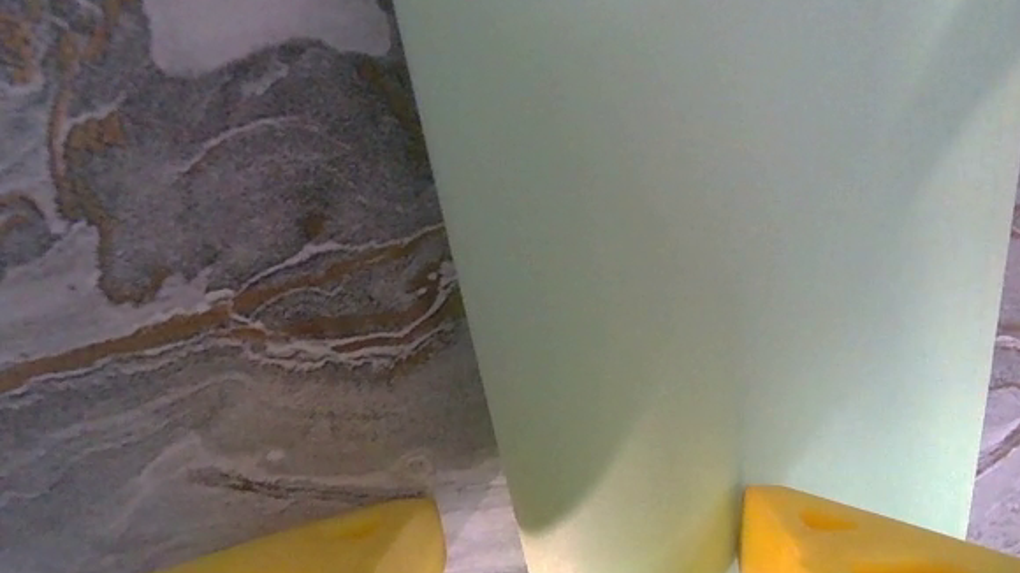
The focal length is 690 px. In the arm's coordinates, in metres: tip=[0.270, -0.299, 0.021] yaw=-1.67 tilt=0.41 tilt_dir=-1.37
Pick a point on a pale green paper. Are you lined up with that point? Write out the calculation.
Pale green paper: pixel (721, 76)
Where the gripper would land: (571, 510)
Error right in the picture ≈ 0.019 m
Error up in the picture ≈ 0.058 m
Picture right, in the arm's axes = (cos(yaw), sin(yaw)) = (cos(-1.67), sin(-1.67)) = (-0.099, -0.995)
Picture up, in the arm's axes = (-sin(yaw), cos(yaw)) = (0.995, -0.099)
Move = error right × picture right + error up × picture up = 0.019 × (-0.099, -0.995) + 0.058 × (0.995, -0.099) = (0.056, -0.025) m
Target = tip + move = (0.270, -0.299) + (0.056, -0.025) = (0.326, -0.324) m
Length of the move = √(0.056² + (-0.025)²) = 0.061 m
Lined up (within 0.02 m)? 0.061 ≥ 0.02, so no
